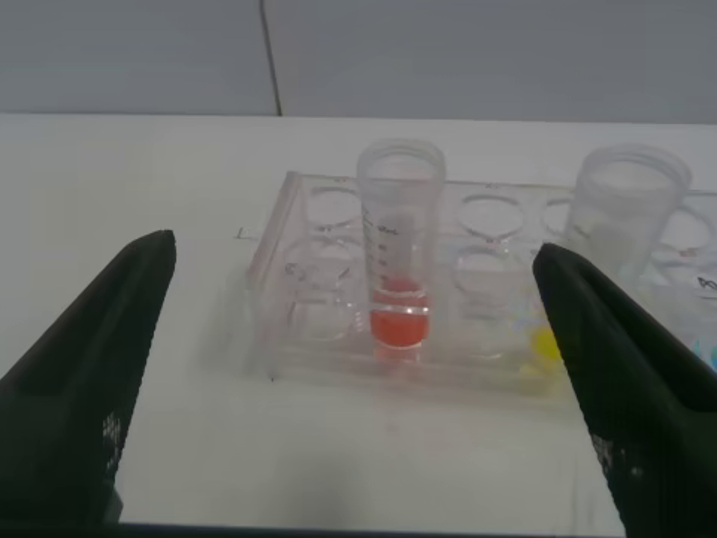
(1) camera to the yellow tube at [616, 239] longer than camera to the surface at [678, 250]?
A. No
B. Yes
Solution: A. No
